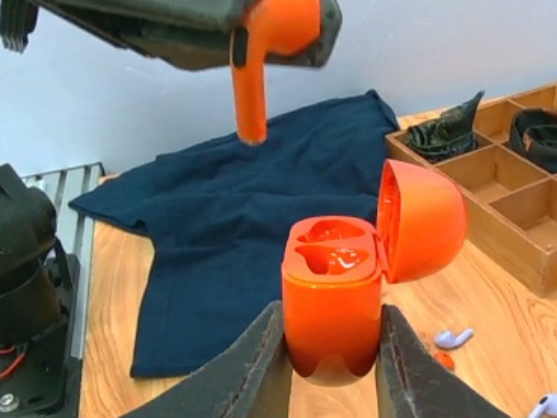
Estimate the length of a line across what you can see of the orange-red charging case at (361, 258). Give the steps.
Physical size ≈ 4.7 cm
Endpoints: (289, 354), (428, 169)
Size in the image = sqrt((428 - 289)^2 + (354 - 169)^2) = 231 px
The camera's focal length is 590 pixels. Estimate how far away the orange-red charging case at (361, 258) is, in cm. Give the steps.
Distance = focal length * physical size / size in the image = 590 * 4.7 / 231 = 12.0 cm
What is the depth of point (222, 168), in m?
0.702
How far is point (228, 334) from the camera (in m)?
0.482
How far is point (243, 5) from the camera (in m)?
0.102
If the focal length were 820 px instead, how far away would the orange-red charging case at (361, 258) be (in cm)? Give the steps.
Distance = focal length * physical size / size in the image = 820 * 4.7 / 231 = 16.7 cm
